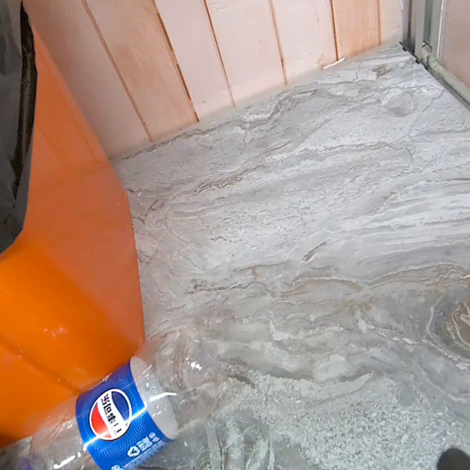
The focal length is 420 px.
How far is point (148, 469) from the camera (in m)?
0.283
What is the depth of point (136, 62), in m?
0.477
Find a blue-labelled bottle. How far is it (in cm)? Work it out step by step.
Location: (120, 422)
Edges: (88, 389), (142, 462)
Apparent size = sqrt((142 - 88)^2 + (462 - 389)^2) = 91 px
Real size: about 5.4 cm
Distance from the camera = focal length * real size / apparent size = 420 * 5.4 / 91 = 24.9 cm
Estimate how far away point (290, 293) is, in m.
0.330
